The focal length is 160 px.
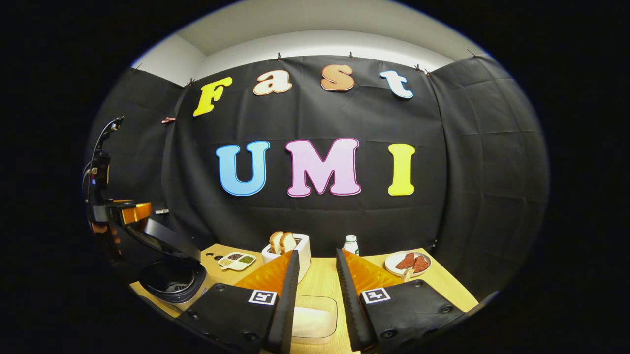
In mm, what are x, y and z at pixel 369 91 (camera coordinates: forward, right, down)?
(764, 314, -602)

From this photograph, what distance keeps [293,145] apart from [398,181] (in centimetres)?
57.8

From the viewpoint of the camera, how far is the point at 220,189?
757 mm

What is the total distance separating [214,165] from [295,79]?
0.738 metres

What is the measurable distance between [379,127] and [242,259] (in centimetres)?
102.1

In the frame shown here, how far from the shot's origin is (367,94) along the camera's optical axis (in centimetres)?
76.4

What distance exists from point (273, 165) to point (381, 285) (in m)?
0.746

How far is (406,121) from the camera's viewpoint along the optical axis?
75.4 cm

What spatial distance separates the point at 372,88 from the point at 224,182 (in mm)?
1061

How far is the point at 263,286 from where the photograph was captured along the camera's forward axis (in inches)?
3.09

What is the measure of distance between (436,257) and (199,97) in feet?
6.565

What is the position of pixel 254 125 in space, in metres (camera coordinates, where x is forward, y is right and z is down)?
(0.755, -0.334, -0.335)

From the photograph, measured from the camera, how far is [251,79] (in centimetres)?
75.2

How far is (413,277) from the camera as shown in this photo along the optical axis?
0.395m

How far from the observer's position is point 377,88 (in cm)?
76.5

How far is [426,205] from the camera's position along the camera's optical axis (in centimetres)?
74.0

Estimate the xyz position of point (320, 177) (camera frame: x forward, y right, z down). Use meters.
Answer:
(0.751, 0.018, -0.015)

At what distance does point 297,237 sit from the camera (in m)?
0.587
